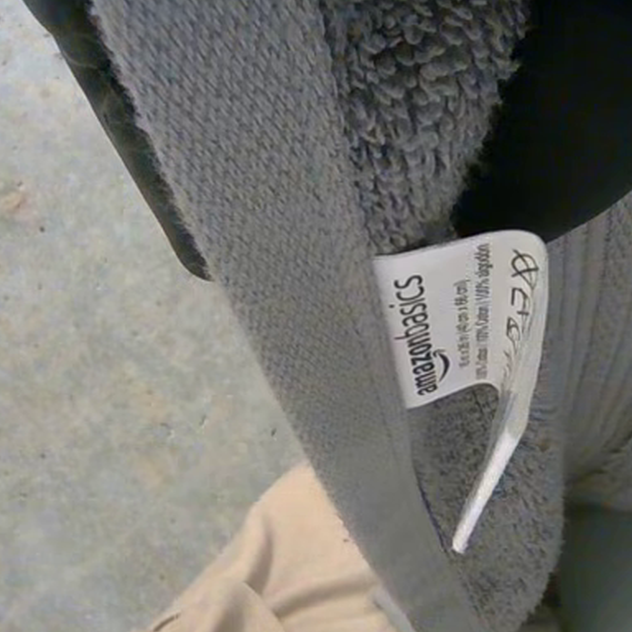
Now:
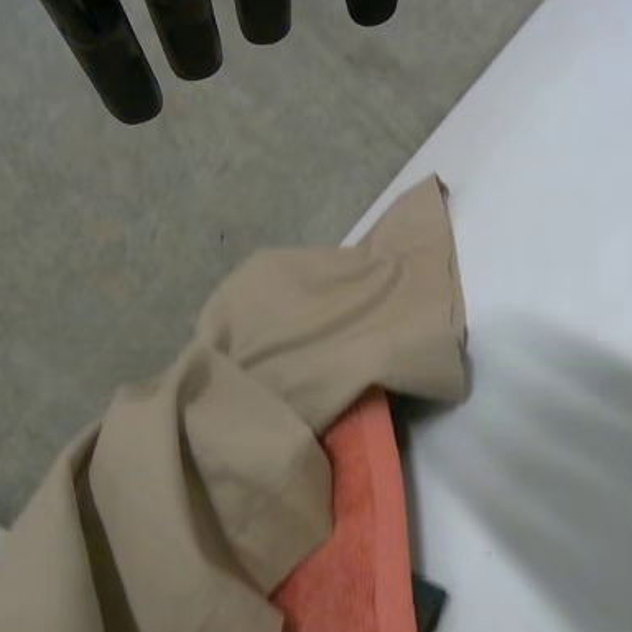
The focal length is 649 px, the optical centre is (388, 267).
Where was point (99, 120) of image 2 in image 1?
[174, 298]
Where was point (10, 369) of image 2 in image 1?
[13, 549]
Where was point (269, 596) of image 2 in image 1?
out of view
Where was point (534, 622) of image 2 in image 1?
out of view
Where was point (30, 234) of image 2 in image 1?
[75, 400]
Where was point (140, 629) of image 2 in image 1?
out of view
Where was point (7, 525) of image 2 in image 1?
out of view
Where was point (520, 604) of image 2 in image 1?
out of view
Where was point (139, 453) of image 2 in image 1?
out of view
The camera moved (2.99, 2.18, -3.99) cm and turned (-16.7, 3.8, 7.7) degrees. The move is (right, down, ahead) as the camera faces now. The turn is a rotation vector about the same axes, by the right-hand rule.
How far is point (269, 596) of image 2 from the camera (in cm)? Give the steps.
Same point in image 1: out of view, so can't triangulate
Depth ≈ 30.0 cm
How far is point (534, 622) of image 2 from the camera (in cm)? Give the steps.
Same point in image 1: out of view, so can't triangulate
Depth ≈ 22.7 cm
